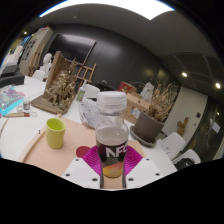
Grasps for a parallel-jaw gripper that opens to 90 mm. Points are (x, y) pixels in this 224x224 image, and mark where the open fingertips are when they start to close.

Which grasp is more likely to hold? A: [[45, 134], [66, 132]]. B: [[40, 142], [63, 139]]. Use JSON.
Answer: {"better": "A", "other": "slips"}

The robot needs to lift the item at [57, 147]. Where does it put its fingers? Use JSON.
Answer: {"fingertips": [[44, 128], [66, 131]]}

